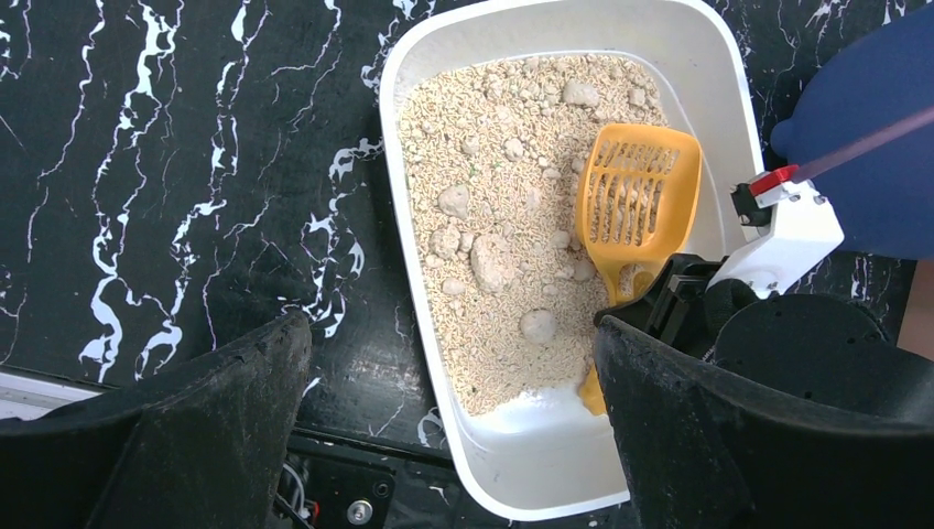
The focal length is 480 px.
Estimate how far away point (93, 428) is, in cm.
6.2
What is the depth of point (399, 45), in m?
0.306
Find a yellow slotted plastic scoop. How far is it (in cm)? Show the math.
Position in the image: (640, 179)
Edges: (576, 206), (691, 225)
Size in pixels = √((691 − 576)² + (225 − 206)²) = 117 px
Actual size ≈ 9.1 cm
Distance = focal length × actual size ÷ size in pixels = 480 × 9.1 ÷ 117 = 37.3 cm
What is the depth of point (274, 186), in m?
0.362
